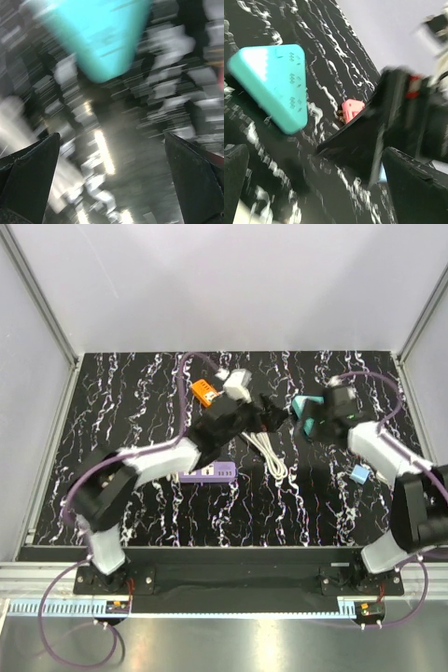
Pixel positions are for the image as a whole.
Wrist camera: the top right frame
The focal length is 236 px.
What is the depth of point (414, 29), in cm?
54.9
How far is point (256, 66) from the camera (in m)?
0.31
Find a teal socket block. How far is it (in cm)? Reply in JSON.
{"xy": [272, 83], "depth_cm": 32.1}
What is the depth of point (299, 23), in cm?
47.4
